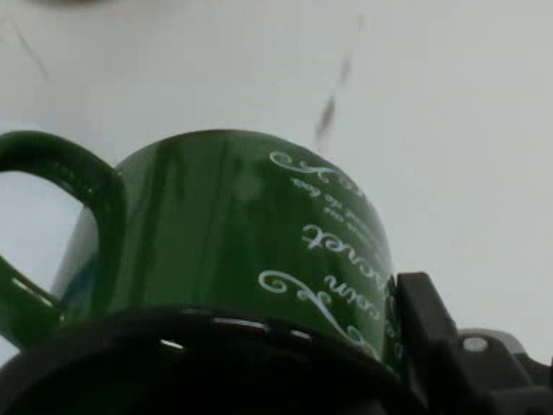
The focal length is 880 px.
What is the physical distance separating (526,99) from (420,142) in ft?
0.168

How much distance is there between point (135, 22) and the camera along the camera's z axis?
1.528 ft

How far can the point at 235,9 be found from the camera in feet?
1.486

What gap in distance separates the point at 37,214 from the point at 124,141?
5.9cm

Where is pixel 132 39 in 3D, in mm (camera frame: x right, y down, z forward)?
(-76, -89, 465)

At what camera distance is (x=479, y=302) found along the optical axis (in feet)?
1.335

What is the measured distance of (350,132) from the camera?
43.2cm

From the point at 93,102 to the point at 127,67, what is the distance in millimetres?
26

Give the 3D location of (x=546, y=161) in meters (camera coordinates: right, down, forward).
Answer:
(0.122, -0.021, 0.407)

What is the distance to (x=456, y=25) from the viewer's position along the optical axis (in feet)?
1.389

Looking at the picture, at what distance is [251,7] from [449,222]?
0.148 metres

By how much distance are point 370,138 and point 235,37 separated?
89 mm

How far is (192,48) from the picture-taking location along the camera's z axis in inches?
17.99

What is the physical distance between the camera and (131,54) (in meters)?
0.465

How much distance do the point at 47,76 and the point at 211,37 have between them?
0.311 ft

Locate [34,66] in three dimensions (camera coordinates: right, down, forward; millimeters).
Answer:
(-133, -78, 478)

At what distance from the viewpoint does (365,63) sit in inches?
17.05

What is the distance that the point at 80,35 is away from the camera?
0.473 metres
